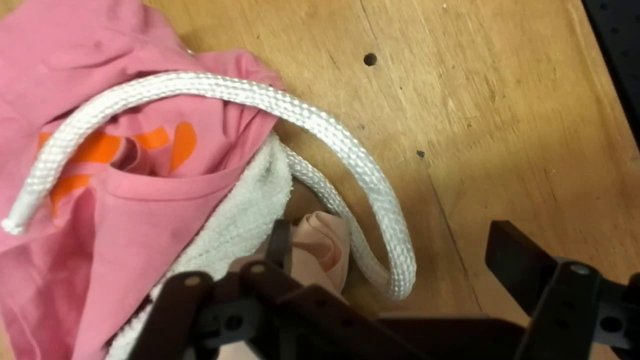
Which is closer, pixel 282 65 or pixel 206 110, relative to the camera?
pixel 206 110

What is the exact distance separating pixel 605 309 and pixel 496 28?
20.9cm

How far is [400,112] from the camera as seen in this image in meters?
0.262

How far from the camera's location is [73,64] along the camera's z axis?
0.206m

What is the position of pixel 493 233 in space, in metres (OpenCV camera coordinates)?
(0.072, 0.021, 0.154)

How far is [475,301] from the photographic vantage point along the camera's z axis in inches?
10.39

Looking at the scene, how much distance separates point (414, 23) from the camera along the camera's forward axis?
0.259 m

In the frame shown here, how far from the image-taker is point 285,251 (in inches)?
5.04

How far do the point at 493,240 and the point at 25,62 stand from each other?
33.2cm

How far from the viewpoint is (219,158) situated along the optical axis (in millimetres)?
201

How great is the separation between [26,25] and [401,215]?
0.302 m

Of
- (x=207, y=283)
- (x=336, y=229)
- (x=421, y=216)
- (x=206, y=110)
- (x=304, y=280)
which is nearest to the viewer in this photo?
(x=207, y=283)

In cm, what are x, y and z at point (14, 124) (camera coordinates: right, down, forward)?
(-22.8, -4.3, 27.3)

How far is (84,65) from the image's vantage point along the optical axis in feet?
0.676

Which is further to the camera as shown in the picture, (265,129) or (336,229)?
(336,229)

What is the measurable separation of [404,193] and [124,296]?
0.184 metres

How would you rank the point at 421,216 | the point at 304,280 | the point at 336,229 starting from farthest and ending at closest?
the point at 421,216, the point at 336,229, the point at 304,280

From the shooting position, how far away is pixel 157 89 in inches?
8.19

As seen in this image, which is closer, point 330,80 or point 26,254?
point 26,254

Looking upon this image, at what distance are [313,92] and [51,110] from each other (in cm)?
16.2

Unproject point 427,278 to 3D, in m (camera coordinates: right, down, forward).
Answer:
(0.076, 0.069, 0.265)

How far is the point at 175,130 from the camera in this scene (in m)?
0.216

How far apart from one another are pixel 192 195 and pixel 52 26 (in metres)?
0.204
